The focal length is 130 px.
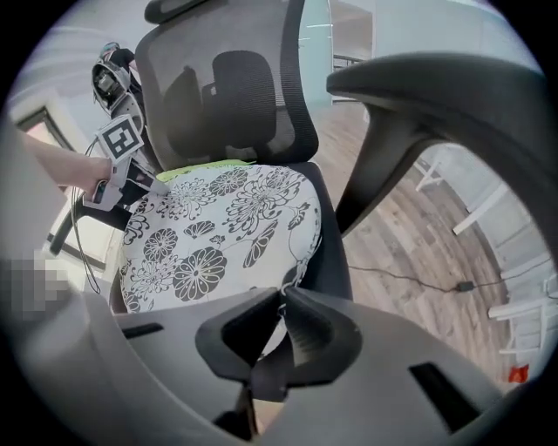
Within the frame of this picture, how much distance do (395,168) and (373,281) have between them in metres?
0.618

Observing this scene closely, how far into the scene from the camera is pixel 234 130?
0.904 feet

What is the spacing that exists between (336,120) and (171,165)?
1940 millimetres

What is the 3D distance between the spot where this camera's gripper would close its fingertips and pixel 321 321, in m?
0.053

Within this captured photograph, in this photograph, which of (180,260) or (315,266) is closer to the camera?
(315,266)

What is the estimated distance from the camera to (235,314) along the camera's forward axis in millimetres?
61

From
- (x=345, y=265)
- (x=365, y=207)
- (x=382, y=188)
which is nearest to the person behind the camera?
(x=382, y=188)

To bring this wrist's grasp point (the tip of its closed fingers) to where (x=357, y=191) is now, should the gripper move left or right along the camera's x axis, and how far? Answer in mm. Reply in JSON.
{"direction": "right", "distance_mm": 98}

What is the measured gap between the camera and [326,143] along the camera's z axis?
113.0 cm

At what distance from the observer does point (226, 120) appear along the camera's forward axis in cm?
25.6

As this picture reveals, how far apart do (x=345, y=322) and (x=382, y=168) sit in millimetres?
118

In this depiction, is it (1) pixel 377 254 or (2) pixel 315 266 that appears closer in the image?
(2) pixel 315 266

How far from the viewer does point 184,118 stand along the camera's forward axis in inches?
9.49

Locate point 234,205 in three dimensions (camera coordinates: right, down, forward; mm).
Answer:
(-87, -35, 237)

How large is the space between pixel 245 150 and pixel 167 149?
24.4 cm

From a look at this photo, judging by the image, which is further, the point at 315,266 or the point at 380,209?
the point at 380,209

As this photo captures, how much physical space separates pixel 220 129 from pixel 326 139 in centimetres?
124.7

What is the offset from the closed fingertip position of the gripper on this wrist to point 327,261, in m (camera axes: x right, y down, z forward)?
(0.065, -0.005, 0.051)

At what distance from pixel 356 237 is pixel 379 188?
0.609 m

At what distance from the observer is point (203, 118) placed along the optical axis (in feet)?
0.811

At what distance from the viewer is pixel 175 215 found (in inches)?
9.47

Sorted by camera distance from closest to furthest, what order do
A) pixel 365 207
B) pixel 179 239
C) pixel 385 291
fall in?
pixel 365 207, pixel 179 239, pixel 385 291

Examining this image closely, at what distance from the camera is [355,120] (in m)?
1.385

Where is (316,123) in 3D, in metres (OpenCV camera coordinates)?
(0.444, -1.292, 1.418)

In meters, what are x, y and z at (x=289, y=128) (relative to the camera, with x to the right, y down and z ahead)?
(0.018, -0.220, 0.264)

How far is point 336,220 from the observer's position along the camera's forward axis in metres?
0.191

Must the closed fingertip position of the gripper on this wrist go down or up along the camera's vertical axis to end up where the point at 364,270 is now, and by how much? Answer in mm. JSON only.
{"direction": "down", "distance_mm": 163}
